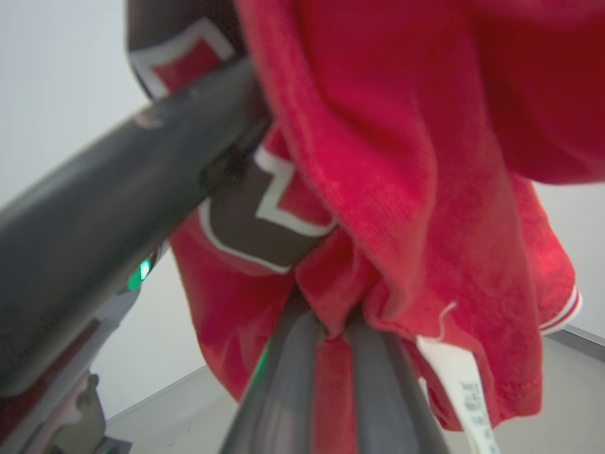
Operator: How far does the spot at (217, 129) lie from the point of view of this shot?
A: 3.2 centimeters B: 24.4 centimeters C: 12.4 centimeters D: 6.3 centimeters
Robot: D: 6.3 centimeters
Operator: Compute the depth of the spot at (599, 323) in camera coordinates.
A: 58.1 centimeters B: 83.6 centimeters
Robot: A: 58.1 centimeters
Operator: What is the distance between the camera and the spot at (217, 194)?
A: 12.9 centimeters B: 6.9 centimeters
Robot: B: 6.9 centimeters
